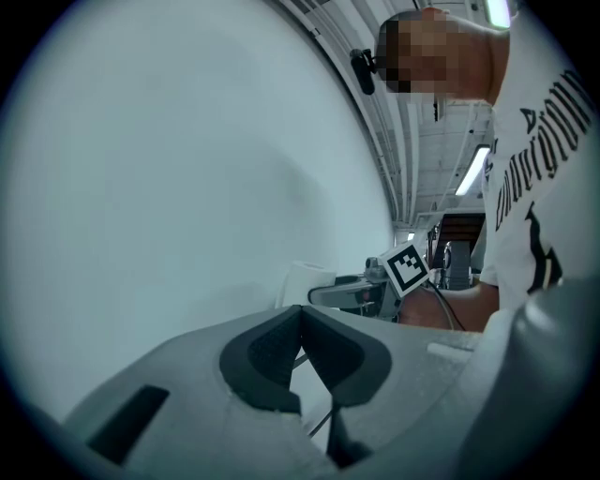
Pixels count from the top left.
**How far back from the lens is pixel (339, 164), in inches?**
It's about 23.1 in away.

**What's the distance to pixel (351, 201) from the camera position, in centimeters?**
68.7 cm or so.

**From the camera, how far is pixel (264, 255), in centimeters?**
The depth is 27.5 cm.

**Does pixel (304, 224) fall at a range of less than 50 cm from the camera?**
yep

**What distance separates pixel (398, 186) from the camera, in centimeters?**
191.4 cm.

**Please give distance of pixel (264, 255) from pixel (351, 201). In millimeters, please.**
It comes to 573 mm.

